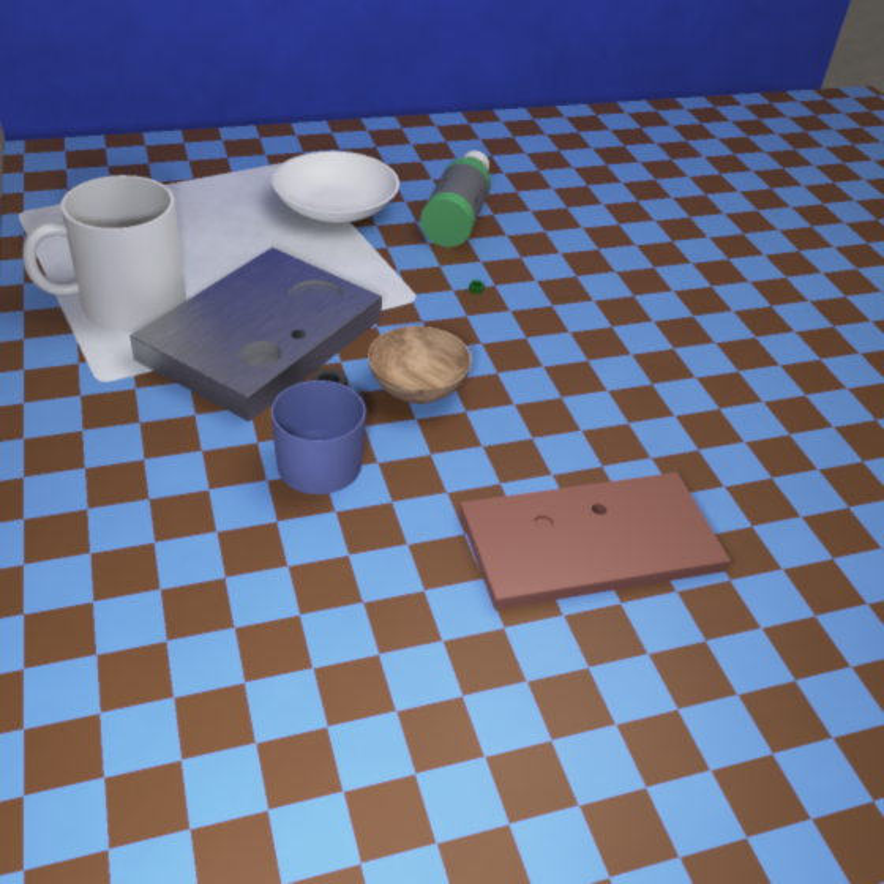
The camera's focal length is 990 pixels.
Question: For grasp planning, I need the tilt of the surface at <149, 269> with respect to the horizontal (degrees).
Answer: 90

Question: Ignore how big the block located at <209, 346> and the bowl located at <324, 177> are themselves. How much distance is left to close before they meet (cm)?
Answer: 6.9

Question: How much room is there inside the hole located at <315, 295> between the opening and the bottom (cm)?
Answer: 0.3

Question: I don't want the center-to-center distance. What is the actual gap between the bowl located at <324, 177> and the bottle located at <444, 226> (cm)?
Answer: 3.3

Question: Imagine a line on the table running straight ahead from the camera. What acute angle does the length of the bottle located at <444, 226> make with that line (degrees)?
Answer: 10

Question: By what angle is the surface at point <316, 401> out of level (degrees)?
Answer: 89

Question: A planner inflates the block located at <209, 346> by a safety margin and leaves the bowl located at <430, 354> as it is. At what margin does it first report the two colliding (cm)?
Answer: 3.7

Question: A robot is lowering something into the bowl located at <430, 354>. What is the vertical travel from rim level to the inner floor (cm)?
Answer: 3.0

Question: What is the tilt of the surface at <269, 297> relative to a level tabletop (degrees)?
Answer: 0

